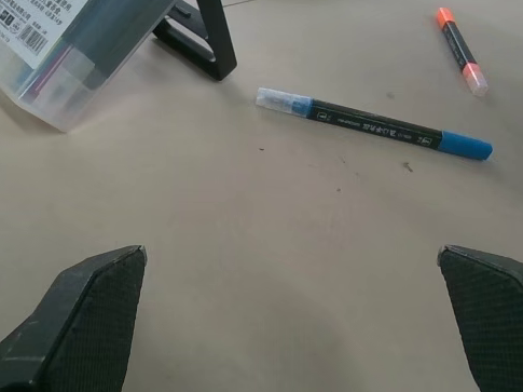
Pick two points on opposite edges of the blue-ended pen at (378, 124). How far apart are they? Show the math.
Physical span ≈ 14.3 cm
Edge pixels: (258, 95), (491, 152)
Span in pixels = √((491 - 258)² + (152 - 95)²) = 240 px
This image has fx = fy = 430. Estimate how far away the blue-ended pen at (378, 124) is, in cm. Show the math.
Depth = focal length · physical span / span in pixels = 430 · 14.3 / 240 = 25.6 cm
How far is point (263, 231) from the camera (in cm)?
18.5
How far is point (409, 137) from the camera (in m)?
0.251
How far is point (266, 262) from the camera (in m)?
0.173
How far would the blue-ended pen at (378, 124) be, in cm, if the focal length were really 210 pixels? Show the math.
Depth = focal length · physical span / span in pixels = 210 · 14.3 / 240 = 12.5 cm
